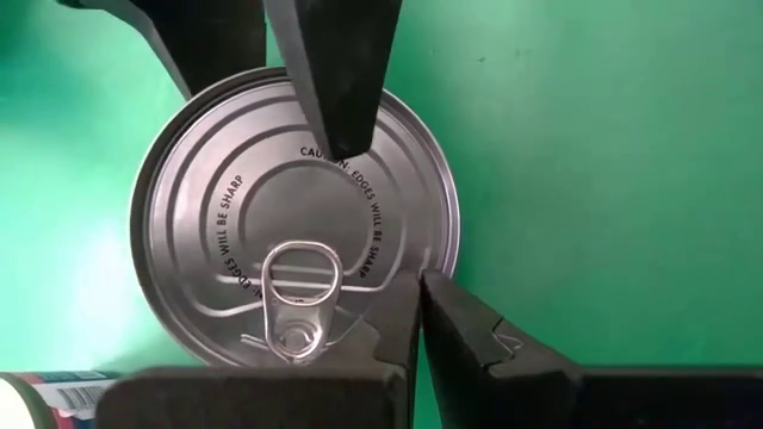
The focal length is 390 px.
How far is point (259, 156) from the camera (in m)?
0.102
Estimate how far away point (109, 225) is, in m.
0.191
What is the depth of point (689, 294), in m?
0.115
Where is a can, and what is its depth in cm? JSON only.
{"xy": [242, 191], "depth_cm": 10.1}
